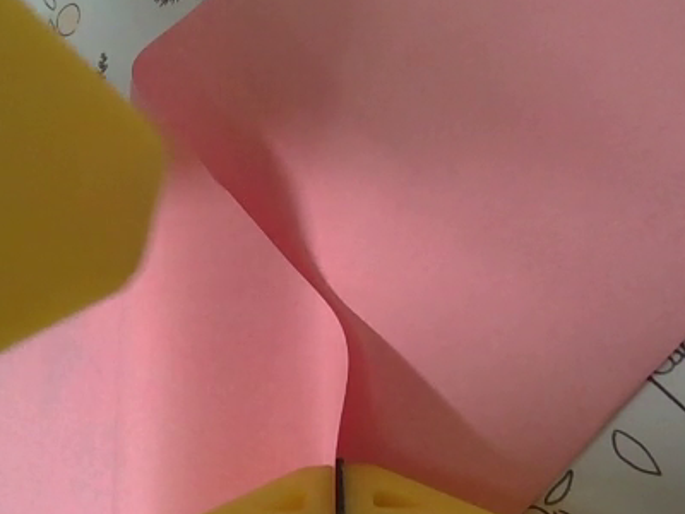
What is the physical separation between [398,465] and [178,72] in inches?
3.12

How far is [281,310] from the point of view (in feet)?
0.348

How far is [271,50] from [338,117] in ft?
0.063

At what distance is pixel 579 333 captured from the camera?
3.40 inches

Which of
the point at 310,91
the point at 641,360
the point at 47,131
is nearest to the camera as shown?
the point at 47,131

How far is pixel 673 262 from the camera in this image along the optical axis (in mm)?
83

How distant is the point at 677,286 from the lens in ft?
0.270

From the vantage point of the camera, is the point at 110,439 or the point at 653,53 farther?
the point at 110,439

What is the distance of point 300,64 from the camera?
11.1 cm

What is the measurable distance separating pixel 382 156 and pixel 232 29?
4.0 centimetres

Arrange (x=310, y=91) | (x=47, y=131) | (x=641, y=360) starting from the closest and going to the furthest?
1. (x=47, y=131)
2. (x=641, y=360)
3. (x=310, y=91)

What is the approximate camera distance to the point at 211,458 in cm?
10.8

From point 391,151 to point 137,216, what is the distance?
4.9cm

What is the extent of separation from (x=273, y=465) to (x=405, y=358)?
2.7 cm

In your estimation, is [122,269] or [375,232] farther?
[375,232]

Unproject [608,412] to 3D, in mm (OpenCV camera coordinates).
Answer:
(33, 19, 84)

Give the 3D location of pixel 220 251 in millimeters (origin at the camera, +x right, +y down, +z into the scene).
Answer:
(-21, -1, 113)

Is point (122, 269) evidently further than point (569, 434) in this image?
No

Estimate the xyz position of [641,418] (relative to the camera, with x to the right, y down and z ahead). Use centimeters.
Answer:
(3.6, 2.0, 8.2)

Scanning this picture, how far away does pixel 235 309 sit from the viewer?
0.110 m

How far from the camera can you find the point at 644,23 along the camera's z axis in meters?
0.088

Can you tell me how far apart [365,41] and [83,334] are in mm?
75

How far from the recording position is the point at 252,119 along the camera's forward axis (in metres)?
0.113
